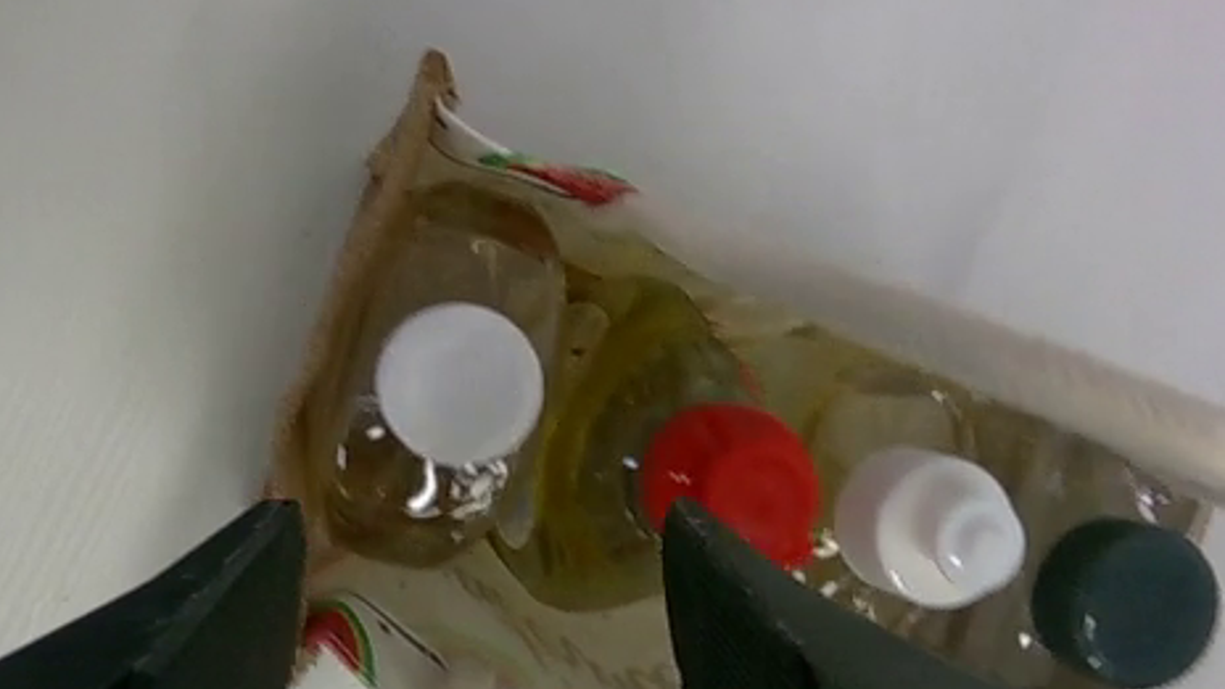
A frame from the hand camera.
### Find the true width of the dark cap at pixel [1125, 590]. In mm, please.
37 mm

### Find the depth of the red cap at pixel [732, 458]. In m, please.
0.177 m

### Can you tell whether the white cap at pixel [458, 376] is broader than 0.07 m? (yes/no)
No

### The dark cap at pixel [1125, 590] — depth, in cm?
21.4 cm

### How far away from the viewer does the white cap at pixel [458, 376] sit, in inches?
7.4 in

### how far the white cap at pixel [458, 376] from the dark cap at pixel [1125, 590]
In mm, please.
149 mm

